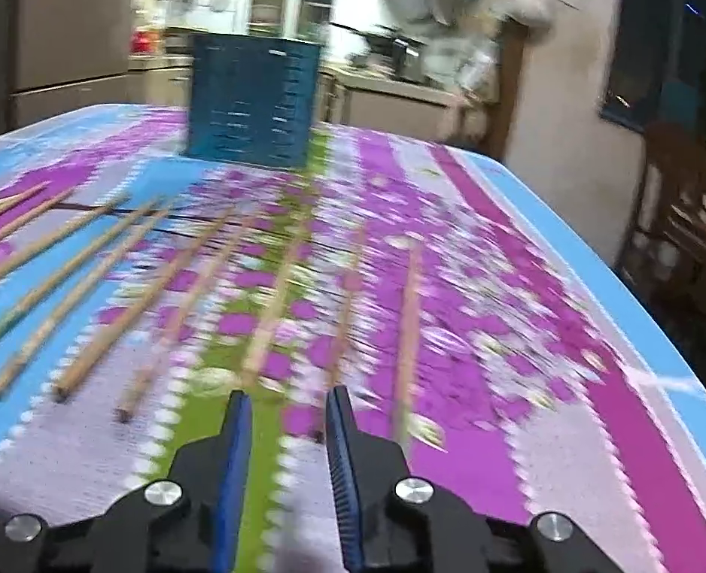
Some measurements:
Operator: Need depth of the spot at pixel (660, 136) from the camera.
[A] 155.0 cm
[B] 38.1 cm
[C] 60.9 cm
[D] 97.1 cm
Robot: A
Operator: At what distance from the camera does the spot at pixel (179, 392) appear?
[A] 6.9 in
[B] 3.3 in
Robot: A
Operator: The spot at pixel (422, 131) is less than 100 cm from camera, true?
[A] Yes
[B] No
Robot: B
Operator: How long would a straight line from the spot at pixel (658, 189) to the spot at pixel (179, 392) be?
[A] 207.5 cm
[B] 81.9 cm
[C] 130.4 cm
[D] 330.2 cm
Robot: A
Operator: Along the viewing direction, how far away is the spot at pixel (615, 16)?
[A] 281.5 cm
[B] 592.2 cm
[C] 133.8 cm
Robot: C
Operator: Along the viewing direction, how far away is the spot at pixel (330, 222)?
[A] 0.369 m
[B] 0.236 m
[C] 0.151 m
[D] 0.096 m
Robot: A
